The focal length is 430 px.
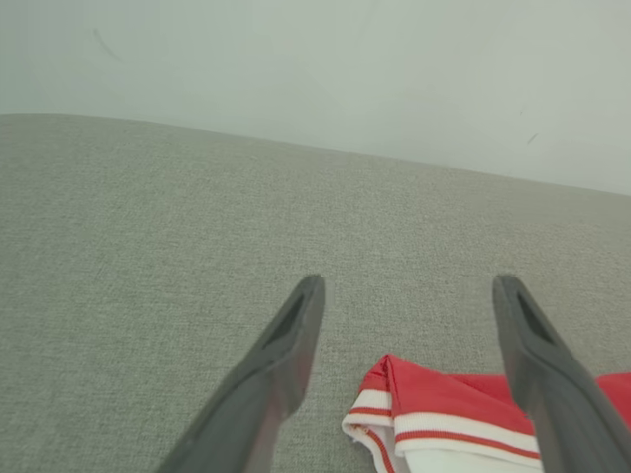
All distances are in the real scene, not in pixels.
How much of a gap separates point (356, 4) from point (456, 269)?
374 millimetres

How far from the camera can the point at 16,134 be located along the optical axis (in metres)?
0.399

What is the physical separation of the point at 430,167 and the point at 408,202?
110mm

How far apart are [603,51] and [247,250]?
1.775ft

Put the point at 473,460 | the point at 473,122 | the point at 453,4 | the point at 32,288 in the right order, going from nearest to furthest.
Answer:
the point at 473,460, the point at 32,288, the point at 453,4, the point at 473,122

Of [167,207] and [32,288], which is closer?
[32,288]

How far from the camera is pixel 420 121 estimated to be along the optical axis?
1.884ft

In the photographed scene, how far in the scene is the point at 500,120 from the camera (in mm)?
564

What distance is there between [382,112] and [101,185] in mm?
362

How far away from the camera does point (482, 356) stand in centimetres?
22.5

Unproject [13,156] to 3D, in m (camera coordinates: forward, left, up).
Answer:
(0.363, 0.226, 0.060)

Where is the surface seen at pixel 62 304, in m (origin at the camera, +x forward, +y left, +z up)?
(0.244, 0.130, -0.035)

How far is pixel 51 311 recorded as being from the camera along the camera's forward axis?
24.1cm

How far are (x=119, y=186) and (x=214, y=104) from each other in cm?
28.2

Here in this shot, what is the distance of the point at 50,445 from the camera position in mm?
189

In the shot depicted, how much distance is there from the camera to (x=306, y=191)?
35.2 cm

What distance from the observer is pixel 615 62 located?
507 mm

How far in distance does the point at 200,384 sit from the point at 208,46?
0.453 metres

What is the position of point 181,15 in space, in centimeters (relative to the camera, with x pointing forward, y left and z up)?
(52.6, 15.2, 25.6)

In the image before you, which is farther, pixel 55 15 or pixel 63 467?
pixel 55 15

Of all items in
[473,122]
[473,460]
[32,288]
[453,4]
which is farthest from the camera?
[473,122]

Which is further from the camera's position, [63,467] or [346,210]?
[346,210]

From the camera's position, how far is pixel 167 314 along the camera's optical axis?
24.1 centimetres
